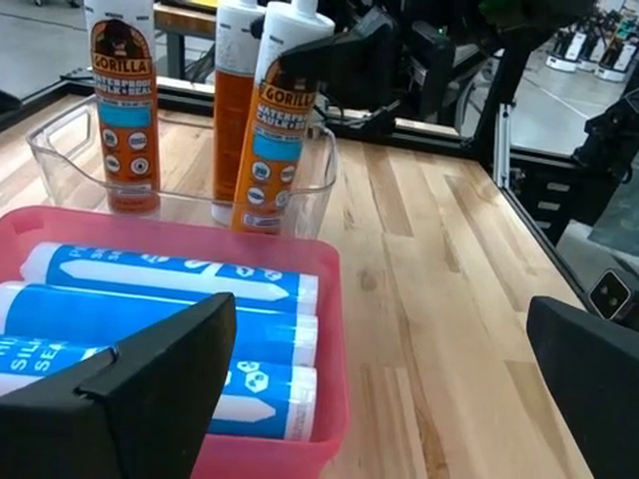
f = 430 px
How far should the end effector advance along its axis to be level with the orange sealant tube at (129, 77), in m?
0.286 m
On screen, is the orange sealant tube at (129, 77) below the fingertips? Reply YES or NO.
NO
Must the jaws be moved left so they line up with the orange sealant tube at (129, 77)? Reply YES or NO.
YES
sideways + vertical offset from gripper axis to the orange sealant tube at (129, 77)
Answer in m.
0.198 m left / 0.063 m up
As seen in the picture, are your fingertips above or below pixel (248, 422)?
above
